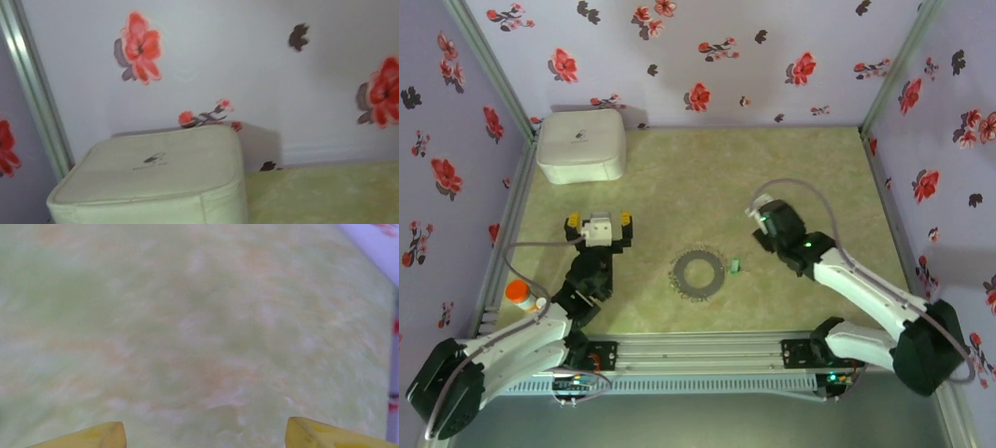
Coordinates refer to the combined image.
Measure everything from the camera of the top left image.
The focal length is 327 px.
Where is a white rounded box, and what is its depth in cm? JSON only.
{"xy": [152, 196], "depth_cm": 39.1}
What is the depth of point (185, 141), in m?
0.528
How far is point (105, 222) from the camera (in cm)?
39.6
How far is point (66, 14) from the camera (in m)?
0.552
